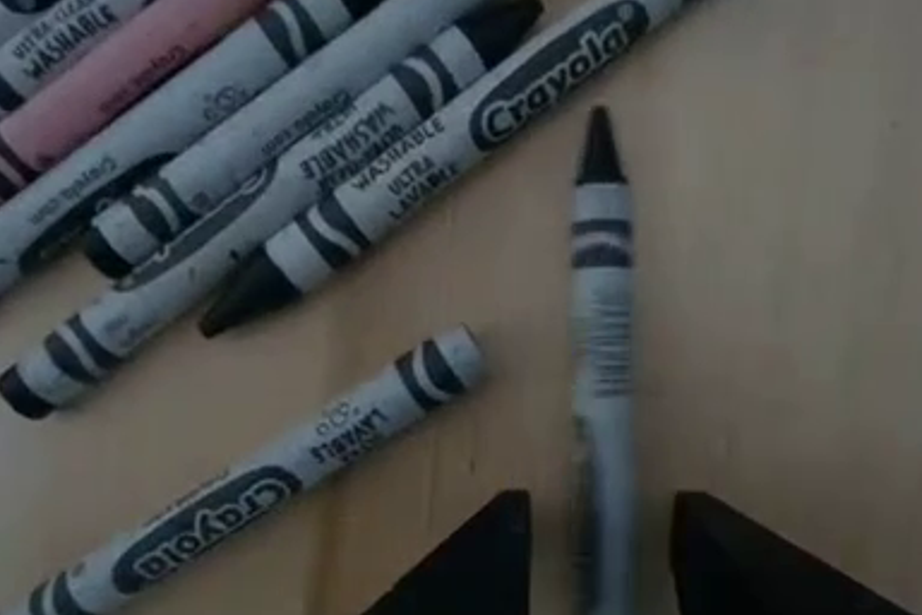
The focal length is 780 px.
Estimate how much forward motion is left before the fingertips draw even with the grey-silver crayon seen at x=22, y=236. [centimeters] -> About 1.0 centimetres along the axis.
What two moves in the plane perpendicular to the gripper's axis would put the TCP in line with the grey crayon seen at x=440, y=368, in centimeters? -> Slide 2.3 centimetres left and 2.3 centimetres up.
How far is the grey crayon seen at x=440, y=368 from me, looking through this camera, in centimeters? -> About 10.5 centimetres from the camera.
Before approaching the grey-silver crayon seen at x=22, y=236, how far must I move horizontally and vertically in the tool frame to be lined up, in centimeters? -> Move 8.1 centimetres left and 4.0 centimetres up.
